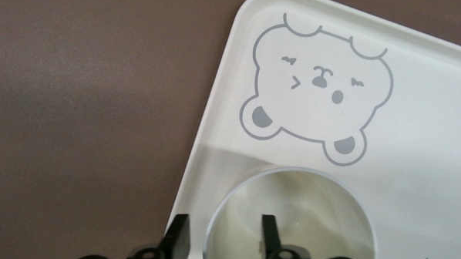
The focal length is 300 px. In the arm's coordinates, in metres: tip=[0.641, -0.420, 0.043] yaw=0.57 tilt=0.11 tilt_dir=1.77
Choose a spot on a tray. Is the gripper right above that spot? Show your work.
Tray: at (425, 157)
Where the gripper would land: (224, 241)
Offset right in the image ~ 0.145 m
Offset up in the image ~ 0.039 m
Image right, in the arm's axes = (cos(yaw), sin(yaw)) = (cos(0.57), sin(0.57)) = (0.842, 0.540)
Image up, in the arm's axes = (-sin(yaw), cos(yaw)) = (-0.540, 0.842)
Move = offset right * image right + offset up * image up = 0.145 * (0.842, 0.540) + 0.039 * (-0.540, 0.842) = (0.101, 0.111) m
Goal = tip + move = (0.641, -0.420) + (0.101, 0.111) = (0.742, -0.309) m
Distance to move = sqrt(0.101**2 + 0.111**2) = 0.150 m
Lined up (within 0.02 m)? 0.150 >= 0.02, so no
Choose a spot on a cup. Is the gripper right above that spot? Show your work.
Cup: at (302, 210)
Where the gripper would land: (224, 241)
Offset right in the image ~ 0.051 m
Offset up in the image ~ 0.006 m
Image right, in the arm's axes = (cos(yaw), sin(yaw)) = (cos(0.57), sin(0.57)) = (0.842, 0.540)
Image up, in the arm's axes = (-sin(yaw), cos(yaw)) = (-0.540, 0.842)
Move = offset right * image right + offset up * image up = 0.051 * (0.842, 0.540) + 0.006 * (-0.540, 0.842) = (0.040, 0.033) m
Goal = tip + move = (0.641, -0.420) + (0.040, 0.033) = (0.681, -0.387) m
Distance to move = sqrt(0.040**2 + 0.033**2) = 0.052 m
Lined up (within 0.02 m)? 0.052 >= 0.02, so no
